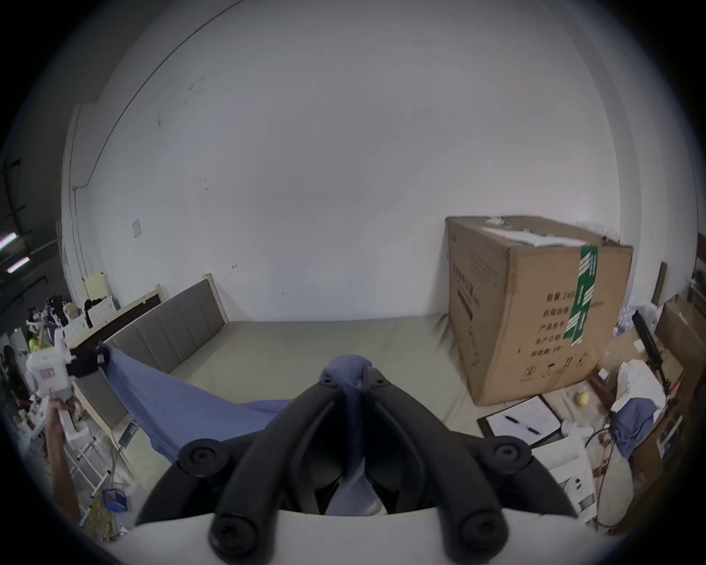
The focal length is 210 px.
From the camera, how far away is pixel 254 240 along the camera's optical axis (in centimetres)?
112.7

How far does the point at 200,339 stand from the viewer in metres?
1.103

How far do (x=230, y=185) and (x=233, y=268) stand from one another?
1.722 feet

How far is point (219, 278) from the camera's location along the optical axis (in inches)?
50.56

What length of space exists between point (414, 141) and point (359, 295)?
0.824 meters

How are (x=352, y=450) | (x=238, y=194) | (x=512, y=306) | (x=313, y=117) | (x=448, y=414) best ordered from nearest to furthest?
(x=352, y=450) < (x=512, y=306) < (x=448, y=414) < (x=313, y=117) < (x=238, y=194)

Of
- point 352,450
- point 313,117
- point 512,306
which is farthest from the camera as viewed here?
point 313,117

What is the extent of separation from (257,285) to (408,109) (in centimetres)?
129.2

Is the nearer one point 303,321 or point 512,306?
point 512,306

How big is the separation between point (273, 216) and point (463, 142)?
103.3 cm

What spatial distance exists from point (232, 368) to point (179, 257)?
1118mm

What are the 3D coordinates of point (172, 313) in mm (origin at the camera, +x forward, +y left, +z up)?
(927, 1063, -180)

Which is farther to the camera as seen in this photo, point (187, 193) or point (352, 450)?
point (187, 193)

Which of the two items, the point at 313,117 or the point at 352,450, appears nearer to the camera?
the point at 352,450

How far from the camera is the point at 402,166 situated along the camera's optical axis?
84.4 cm

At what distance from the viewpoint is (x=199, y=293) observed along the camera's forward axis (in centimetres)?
115.2

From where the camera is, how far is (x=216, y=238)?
1172 mm

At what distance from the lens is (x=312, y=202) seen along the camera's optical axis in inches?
38.82

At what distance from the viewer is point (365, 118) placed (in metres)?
0.779

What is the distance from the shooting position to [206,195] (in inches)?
42.06

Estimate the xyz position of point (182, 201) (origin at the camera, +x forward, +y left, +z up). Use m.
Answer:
(1.116, 1.240, 0.596)

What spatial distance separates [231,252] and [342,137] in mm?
949

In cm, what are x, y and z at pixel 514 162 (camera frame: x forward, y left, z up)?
(69.7, -77.5, 57.7)
